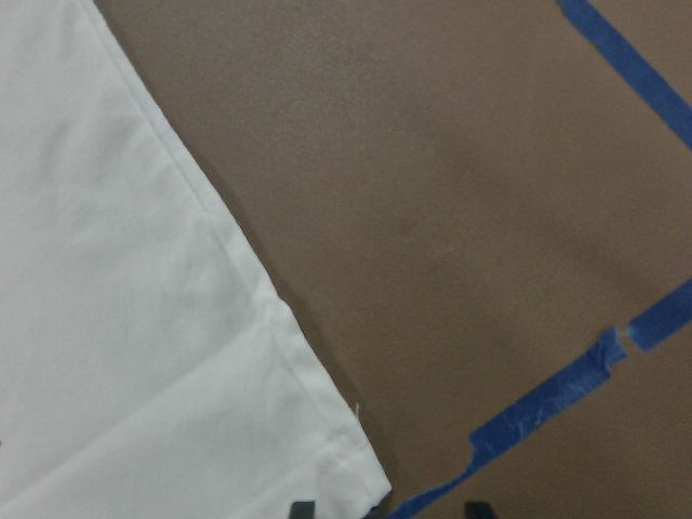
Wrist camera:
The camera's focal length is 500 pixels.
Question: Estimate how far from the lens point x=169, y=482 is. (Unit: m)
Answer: 0.17 m from the camera.

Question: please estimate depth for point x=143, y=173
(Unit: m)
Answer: Somewhere near 0.19 m.

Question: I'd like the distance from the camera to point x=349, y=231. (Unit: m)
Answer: 0.18 m.

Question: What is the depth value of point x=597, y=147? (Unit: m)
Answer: 0.17 m from the camera.

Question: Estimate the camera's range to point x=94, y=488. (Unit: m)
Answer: Around 0.17 m.

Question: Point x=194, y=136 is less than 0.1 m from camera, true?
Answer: no

